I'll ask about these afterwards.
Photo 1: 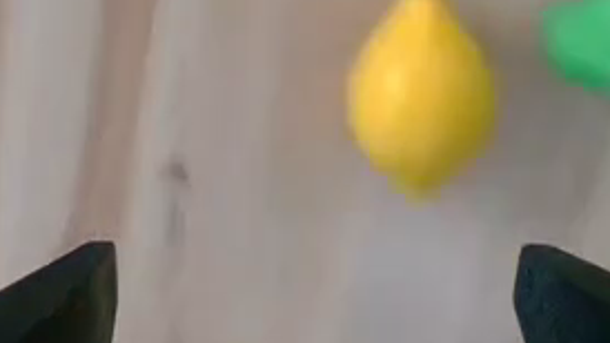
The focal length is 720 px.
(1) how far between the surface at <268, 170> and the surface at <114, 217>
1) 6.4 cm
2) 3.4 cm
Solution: 1
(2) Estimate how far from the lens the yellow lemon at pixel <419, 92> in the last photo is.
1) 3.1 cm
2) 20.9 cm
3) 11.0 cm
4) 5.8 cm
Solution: 2
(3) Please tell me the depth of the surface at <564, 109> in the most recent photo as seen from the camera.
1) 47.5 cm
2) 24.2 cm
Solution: 2
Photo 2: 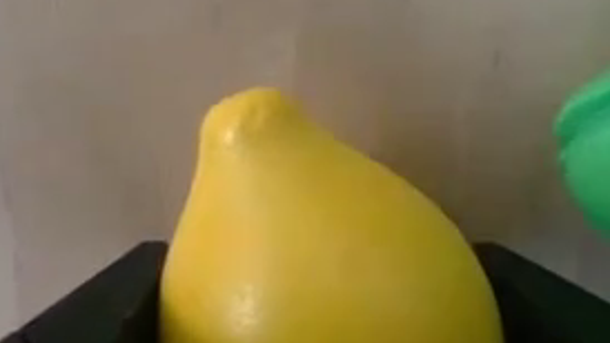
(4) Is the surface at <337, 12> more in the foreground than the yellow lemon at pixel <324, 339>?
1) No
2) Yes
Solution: 1
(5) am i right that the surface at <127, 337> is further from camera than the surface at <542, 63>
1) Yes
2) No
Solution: 2
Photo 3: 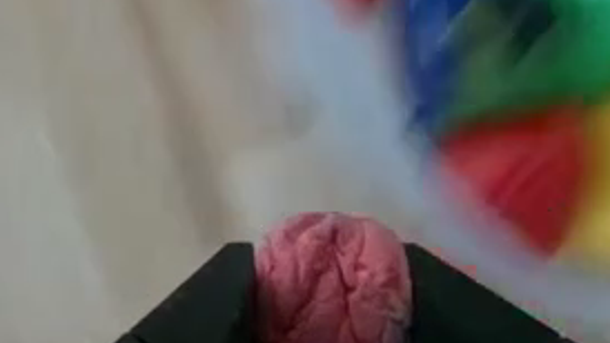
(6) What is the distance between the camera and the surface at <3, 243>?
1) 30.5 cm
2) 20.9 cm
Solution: 2
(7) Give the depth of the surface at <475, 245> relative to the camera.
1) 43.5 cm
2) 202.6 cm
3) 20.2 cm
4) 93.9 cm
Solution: 3
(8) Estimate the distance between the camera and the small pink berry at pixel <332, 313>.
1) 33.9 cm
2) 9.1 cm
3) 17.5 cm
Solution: 2
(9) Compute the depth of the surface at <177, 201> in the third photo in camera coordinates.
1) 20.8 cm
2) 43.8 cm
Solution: 1
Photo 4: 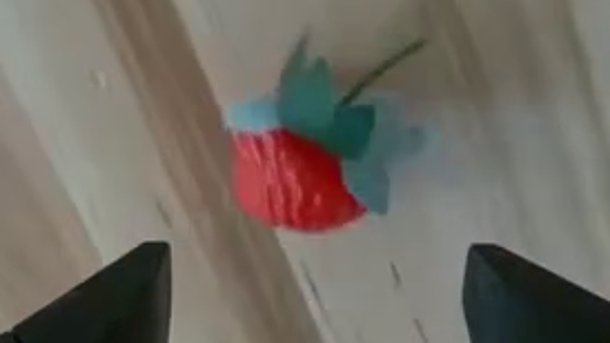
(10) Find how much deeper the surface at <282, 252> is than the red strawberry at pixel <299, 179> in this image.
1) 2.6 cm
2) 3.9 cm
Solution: 1
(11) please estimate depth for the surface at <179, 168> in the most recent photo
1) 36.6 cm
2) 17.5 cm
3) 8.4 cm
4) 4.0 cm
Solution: 2
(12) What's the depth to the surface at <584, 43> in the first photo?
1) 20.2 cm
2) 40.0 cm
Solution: 1
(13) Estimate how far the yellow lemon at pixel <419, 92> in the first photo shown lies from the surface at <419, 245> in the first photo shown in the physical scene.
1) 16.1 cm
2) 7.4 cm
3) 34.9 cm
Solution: 2
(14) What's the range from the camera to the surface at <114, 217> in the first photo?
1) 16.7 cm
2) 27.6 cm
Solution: 2
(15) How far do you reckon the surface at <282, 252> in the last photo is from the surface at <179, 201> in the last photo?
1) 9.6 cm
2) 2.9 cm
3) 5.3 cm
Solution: 2
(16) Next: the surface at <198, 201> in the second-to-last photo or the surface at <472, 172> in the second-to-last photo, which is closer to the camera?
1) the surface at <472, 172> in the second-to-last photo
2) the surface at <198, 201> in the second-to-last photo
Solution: 1
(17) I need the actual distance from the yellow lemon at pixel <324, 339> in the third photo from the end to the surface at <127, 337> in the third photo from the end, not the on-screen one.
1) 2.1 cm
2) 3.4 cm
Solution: 1
